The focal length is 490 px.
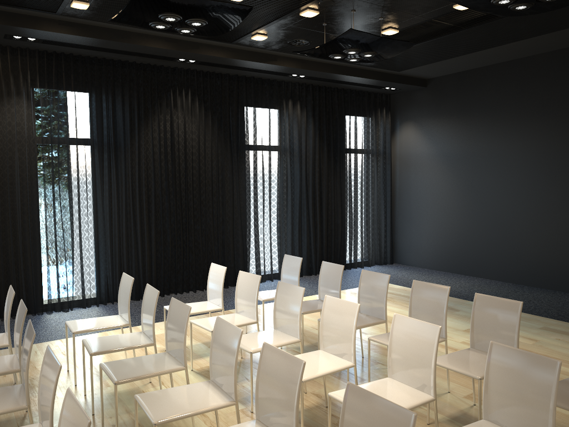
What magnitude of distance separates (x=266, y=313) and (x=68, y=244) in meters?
2.88

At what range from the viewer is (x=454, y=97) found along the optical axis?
8.98 m

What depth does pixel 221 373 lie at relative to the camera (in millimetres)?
3005

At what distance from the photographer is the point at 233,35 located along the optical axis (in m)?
6.60

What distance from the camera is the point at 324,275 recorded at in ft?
17.2

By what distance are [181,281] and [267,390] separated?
526 cm

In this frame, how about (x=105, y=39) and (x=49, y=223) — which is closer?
(x=105, y=39)

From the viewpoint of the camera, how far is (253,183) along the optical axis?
8.21 m

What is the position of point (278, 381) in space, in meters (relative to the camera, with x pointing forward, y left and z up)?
(2.47, 0.03, -0.84)

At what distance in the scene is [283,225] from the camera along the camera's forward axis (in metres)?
8.61

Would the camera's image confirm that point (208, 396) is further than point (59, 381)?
No

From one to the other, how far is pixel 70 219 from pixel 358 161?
17.5ft

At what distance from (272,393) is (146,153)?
5.51 meters

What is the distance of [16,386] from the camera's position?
3100 mm

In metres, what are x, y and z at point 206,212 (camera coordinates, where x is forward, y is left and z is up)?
(7.93, 1.25, 0.01)

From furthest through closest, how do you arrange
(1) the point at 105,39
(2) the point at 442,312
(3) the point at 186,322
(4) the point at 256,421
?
(1) the point at 105,39 → (2) the point at 442,312 → (3) the point at 186,322 → (4) the point at 256,421

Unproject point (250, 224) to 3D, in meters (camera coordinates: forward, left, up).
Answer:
(8.34, 0.57, -0.19)

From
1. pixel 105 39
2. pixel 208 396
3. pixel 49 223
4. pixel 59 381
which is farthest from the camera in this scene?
pixel 49 223

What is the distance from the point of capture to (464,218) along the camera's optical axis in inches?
351

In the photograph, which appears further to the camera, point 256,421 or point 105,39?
point 105,39

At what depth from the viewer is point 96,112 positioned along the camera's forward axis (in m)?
6.79

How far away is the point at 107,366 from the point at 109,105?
4563 millimetres

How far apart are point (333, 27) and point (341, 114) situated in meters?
3.14
